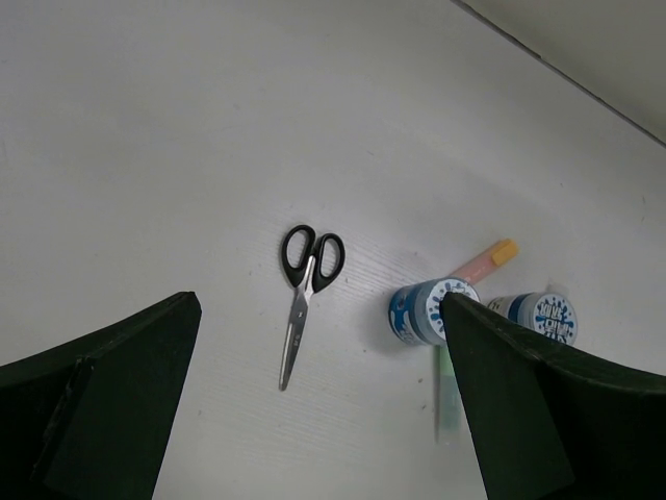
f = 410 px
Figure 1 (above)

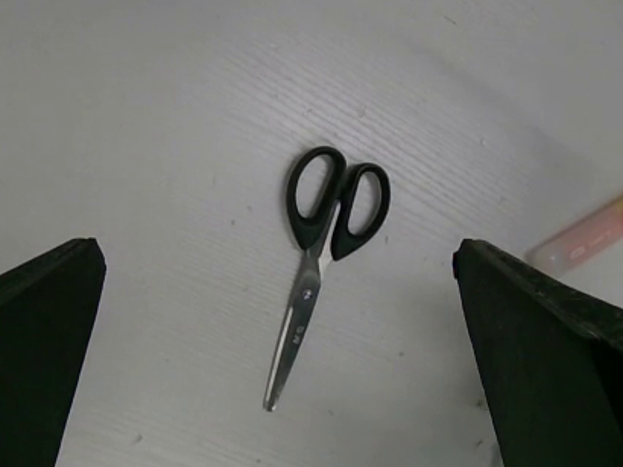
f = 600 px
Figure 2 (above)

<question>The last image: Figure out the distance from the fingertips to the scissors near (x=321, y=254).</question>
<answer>Distance from the fingertips to the scissors near (x=321, y=254): 8.1 inches.</answer>
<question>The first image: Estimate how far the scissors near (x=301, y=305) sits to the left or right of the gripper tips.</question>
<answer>The arm's lateral step to align the jaws with the scissors near (x=301, y=305) is 1.1 inches to the left.</answer>
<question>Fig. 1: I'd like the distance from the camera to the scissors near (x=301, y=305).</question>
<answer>The scissors near (x=301, y=305) have a depth from the camera of 15.4 inches.</answer>
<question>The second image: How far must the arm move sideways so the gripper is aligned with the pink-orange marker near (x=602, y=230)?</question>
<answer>With respect to the gripper tips, the lateral displacement of the pink-orange marker near (x=602, y=230) is 8.5 inches to the right.</answer>
